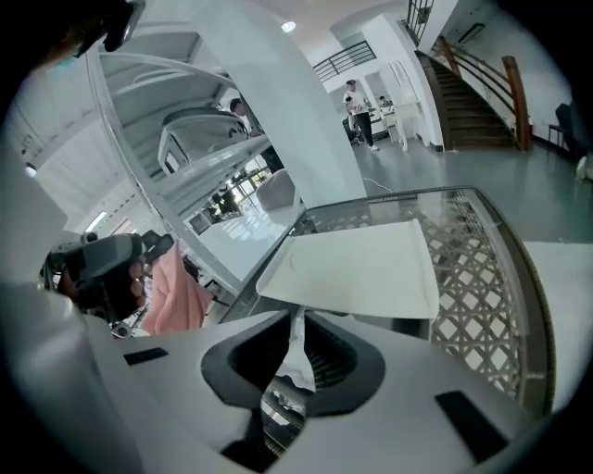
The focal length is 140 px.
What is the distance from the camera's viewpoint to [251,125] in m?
0.486

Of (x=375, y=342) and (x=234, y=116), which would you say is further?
(x=234, y=116)

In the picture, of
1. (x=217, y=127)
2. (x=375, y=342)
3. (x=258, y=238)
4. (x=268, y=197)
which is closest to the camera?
(x=375, y=342)

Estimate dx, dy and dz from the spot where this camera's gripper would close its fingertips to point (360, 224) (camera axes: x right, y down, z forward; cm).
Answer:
(17.5, -9.6, 24.8)

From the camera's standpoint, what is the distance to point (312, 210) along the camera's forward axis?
563 millimetres

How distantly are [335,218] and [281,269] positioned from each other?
269 mm

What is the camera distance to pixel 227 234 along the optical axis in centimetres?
110.0

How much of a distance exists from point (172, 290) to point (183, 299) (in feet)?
0.316

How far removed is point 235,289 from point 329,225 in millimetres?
356

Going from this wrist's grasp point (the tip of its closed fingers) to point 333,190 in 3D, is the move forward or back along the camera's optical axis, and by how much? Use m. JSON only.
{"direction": "forward", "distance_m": 0.379}

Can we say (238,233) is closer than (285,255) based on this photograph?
No

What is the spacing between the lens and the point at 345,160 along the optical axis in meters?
0.456

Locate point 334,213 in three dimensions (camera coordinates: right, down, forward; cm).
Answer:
(12.5, -9.1, 45.9)

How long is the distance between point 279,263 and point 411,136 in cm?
367.0

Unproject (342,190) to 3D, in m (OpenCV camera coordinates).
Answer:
(0.158, -0.179, 0.469)

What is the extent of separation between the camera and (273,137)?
1.425 ft

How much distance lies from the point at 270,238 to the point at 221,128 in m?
0.509

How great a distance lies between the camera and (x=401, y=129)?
1.530 meters

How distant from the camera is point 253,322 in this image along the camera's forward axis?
0.077 metres

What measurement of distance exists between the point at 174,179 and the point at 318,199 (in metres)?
0.485

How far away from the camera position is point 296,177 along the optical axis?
51.6cm

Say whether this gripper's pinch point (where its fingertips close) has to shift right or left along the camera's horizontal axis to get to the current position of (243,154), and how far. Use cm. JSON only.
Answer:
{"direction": "left", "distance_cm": 21.9}

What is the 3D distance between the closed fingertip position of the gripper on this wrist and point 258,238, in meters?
0.659

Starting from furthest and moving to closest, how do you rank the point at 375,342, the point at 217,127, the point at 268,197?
the point at 268,197, the point at 217,127, the point at 375,342

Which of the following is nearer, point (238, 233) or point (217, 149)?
point (217, 149)

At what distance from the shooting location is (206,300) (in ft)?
2.995

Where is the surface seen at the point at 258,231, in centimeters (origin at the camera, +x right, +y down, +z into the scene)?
(-23.5, -5.0, 80.7)
